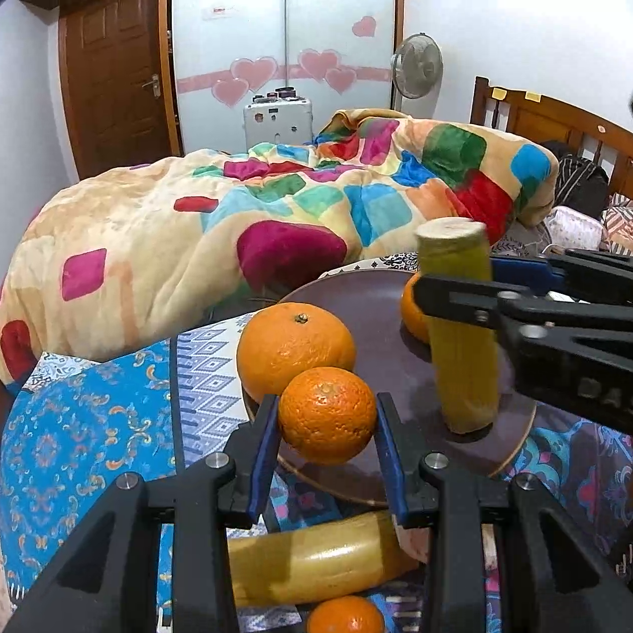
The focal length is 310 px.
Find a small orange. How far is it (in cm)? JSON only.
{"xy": [327, 407], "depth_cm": 9.8}
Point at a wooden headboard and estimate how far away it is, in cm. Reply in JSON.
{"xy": [539, 118], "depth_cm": 89.6}
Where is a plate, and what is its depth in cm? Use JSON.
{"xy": [394, 363], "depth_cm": 20.8}
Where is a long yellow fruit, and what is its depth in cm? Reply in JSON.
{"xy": [346, 556], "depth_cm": 9.9}
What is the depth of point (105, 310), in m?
0.348
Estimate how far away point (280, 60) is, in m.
1.338
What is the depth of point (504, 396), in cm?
17.4
